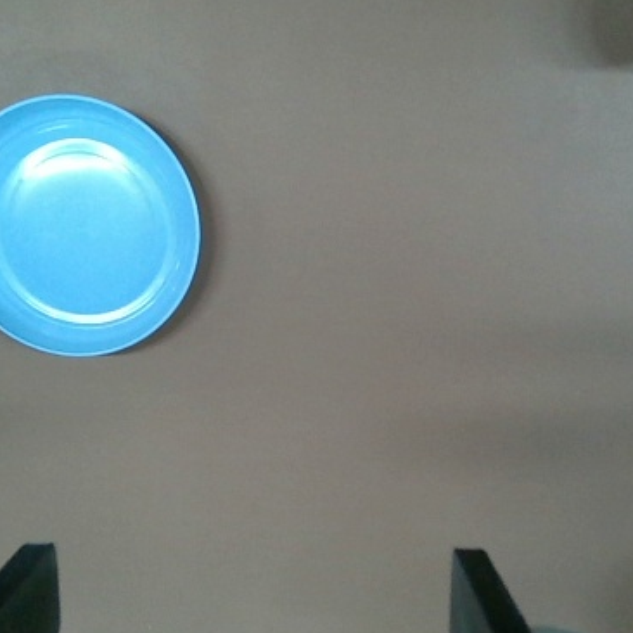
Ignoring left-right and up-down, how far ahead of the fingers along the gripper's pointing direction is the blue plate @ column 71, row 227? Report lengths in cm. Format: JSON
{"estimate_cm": 37.3}
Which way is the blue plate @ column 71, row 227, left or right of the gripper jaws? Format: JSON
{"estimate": "left"}
